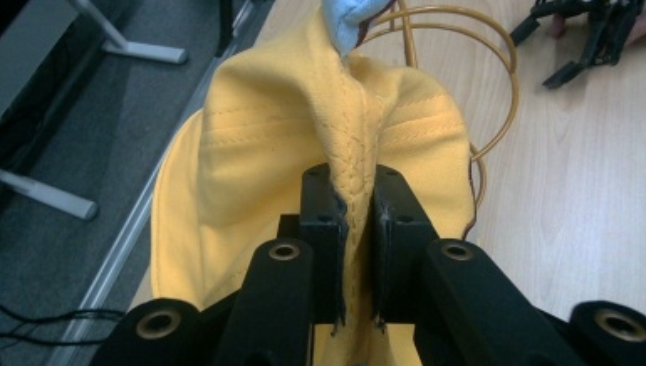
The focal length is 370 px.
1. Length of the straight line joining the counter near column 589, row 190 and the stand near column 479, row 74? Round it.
Approx. 20 cm.
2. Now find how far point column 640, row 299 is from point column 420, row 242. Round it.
Approx. 41 cm.
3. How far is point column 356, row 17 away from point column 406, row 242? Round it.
Approx. 6 cm.
